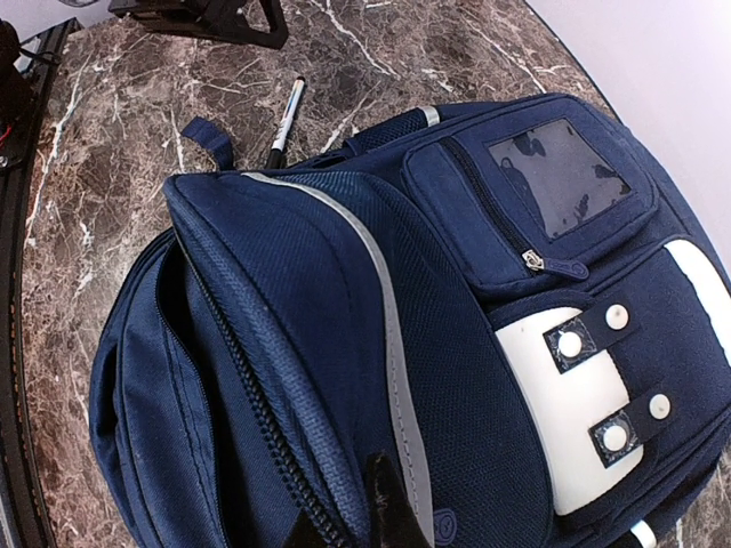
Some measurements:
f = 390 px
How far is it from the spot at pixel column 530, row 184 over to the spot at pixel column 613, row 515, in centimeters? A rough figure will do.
About 21 centimeters apart.

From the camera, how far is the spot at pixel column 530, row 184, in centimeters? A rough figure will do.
It's 24 centimeters away.

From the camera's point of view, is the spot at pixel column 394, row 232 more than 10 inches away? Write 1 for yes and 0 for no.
0

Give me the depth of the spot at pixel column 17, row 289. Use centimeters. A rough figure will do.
Estimated at 28 centimeters.

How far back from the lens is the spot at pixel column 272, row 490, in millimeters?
Around 155 millimeters.

